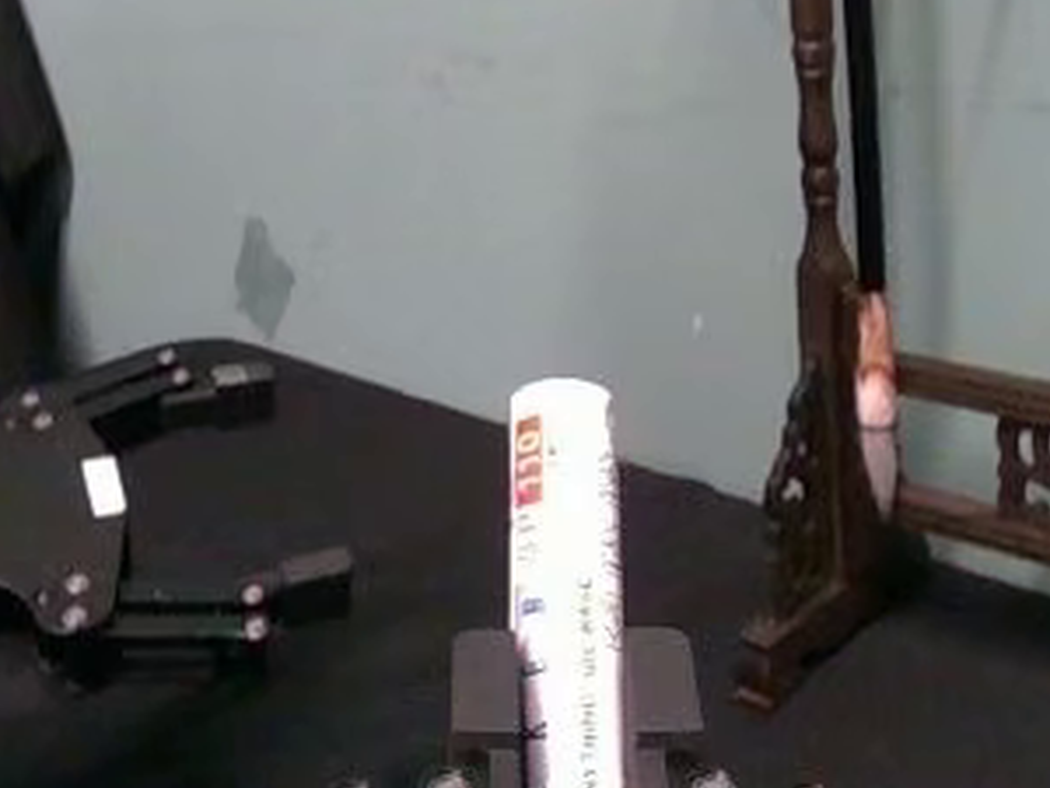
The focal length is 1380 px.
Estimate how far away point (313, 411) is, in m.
0.72
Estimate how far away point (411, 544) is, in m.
0.58
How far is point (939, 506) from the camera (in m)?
0.43
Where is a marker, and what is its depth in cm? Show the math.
Location: (565, 583)
Edge pixels: (521, 666), (623, 661)
Span in the image = √((623 - 521)² + (666 - 661)²) = 102 px
True span ≈ 1.1 cm
Distance from the camera = focal length · true span / span in the image = 1380 · 1.1 / 102 = 14.9 cm
